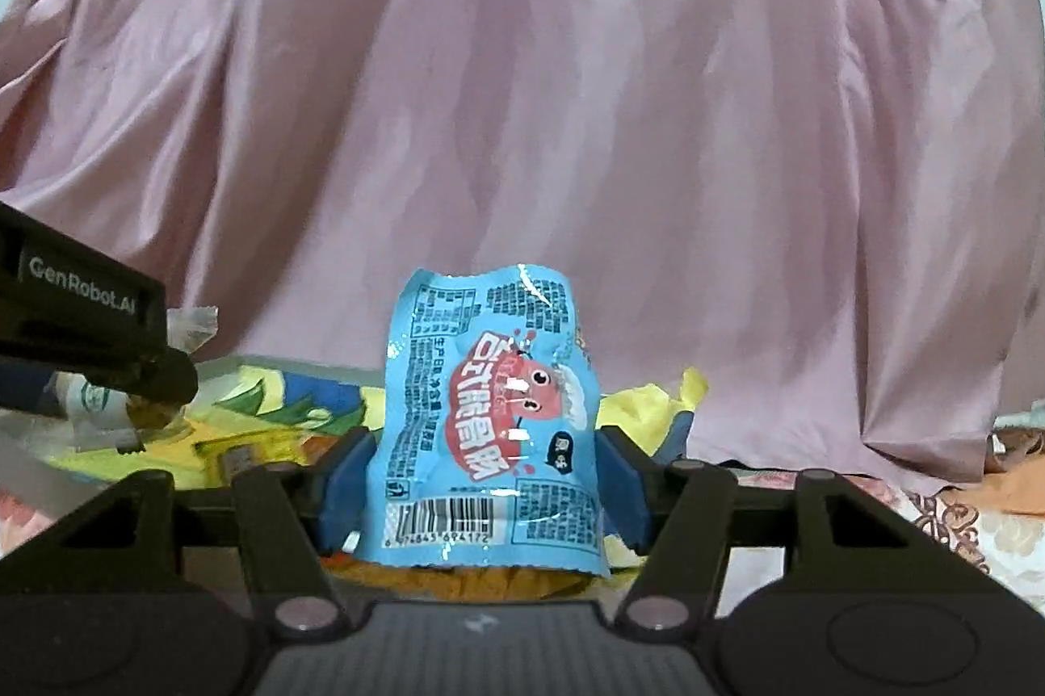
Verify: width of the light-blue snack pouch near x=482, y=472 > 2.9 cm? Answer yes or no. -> Yes
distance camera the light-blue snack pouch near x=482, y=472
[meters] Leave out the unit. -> 0.123
